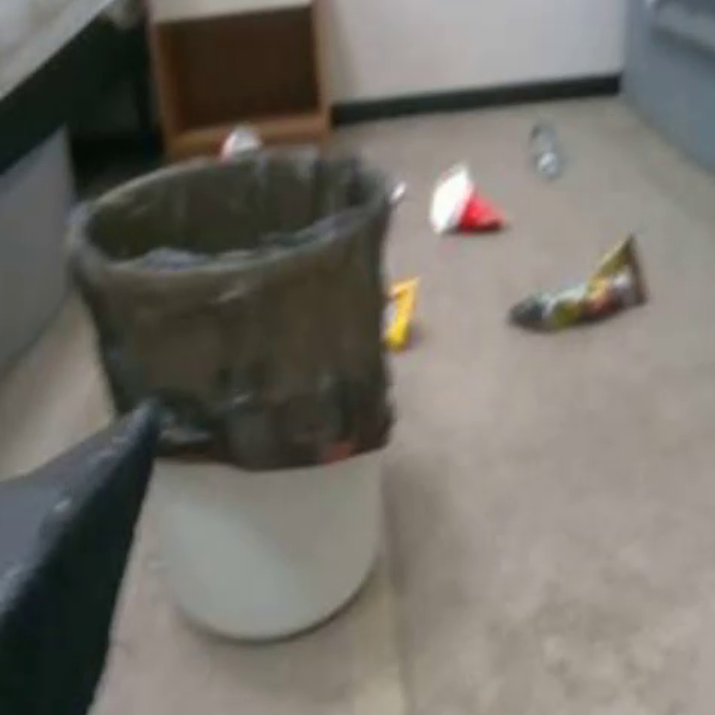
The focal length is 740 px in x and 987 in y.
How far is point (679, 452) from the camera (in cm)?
75.2
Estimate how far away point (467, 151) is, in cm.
166.4
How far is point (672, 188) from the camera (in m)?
1.38
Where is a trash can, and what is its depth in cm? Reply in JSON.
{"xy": [234, 280], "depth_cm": 46.5}
